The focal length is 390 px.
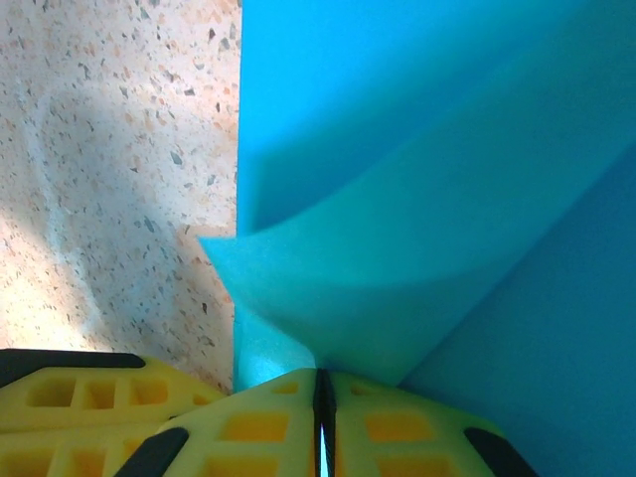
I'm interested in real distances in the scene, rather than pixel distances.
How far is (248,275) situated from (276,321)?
1.3cm

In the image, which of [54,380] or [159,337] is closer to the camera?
[54,380]

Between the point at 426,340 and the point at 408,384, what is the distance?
0.012 metres

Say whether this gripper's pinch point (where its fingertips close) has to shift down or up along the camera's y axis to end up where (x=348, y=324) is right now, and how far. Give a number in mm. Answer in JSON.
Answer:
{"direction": "up", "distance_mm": 18}

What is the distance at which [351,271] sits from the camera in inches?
2.90

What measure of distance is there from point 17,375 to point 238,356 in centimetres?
5.7

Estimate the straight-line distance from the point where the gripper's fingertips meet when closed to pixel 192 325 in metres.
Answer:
0.049

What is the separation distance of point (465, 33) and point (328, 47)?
2.3cm

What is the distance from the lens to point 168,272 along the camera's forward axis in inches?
4.59

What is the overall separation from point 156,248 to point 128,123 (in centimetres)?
3.6

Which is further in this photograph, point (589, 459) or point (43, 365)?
point (43, 365)

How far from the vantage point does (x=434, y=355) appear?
0.074 m

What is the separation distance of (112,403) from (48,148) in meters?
0.090

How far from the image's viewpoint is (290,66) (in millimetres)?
71

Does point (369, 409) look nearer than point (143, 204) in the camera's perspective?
Yes

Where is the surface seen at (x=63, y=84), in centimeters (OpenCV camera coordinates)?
(-7.7, -4.7, 11.6)

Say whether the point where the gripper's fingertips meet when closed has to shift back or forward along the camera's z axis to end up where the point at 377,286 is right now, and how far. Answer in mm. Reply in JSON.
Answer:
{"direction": "back", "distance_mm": 21}

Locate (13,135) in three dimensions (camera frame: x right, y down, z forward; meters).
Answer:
(-0.117, -0.041, 0.147)

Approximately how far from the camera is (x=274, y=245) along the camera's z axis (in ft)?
0.273

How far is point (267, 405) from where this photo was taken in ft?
0.229

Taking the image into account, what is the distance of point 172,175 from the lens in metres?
0.101

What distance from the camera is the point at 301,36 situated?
67 millimetres

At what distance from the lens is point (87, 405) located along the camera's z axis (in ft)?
0.331

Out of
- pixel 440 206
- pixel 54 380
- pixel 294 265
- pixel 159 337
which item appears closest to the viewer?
pixel 440 206

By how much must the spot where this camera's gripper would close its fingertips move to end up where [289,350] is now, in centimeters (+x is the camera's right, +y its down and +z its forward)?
(-0.9, -0.8, 0.2)

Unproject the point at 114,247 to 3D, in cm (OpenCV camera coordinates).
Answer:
(-6.9, 0.2, 13.0)

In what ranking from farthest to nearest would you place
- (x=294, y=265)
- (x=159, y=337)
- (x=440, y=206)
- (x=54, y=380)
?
1. (x=159, y=337)
2. (x=54, y=380)
3. (x=294, y=265)
4. (x=440, y=206)
